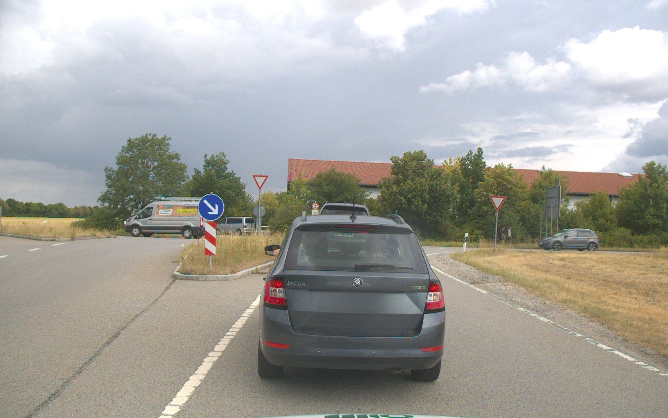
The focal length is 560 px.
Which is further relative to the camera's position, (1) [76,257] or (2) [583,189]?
(2) [583,189]

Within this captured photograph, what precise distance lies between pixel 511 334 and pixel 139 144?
47569 mm

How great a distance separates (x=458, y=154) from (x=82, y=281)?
5836 centimetres

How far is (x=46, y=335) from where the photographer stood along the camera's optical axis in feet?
21.9

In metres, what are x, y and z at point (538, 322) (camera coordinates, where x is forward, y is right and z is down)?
(8.44, 2.99, 1.67)

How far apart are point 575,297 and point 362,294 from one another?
8631 millimetres

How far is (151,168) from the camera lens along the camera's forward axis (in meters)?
52.7

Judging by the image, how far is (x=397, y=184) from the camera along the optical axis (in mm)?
53062

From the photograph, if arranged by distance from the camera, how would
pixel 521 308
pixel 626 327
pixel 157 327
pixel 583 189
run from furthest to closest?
1. pixel 583 189
2. pixel 521 308
3. pixel 626 327
4. pixel 157 327

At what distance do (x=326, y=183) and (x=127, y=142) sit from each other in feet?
65.0

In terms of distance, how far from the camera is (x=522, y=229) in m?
52.3

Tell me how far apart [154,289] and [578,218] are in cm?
4913

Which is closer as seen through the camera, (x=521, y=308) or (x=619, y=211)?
(x=521, y=308)

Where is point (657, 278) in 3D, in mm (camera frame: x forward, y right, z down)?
(17484, 9903, 2169)

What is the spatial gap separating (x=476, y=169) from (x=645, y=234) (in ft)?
56.4

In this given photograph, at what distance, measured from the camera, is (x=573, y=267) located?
68.7 feet

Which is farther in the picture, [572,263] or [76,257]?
[572,263]

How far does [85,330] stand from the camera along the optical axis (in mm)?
6883

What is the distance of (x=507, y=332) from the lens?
7685 millimetres

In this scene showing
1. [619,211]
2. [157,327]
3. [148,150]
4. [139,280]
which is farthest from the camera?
[619,211]

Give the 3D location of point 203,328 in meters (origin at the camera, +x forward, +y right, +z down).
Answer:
(7.14, -1.73, 1.48)

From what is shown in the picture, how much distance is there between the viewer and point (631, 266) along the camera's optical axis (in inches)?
894

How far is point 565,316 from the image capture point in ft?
30.8
